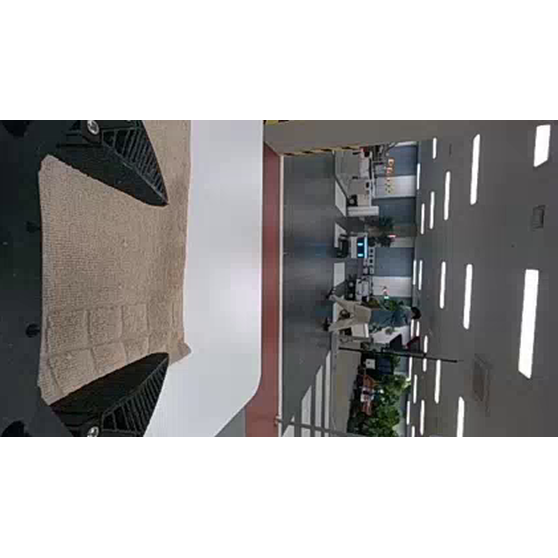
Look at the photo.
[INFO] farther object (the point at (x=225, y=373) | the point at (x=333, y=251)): point at (x=333, y=251)
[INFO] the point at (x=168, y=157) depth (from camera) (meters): 0.30
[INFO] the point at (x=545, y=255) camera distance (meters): 3.02
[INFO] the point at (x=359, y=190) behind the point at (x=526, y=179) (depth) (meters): 4.73
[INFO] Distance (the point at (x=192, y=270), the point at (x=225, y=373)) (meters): 0.18
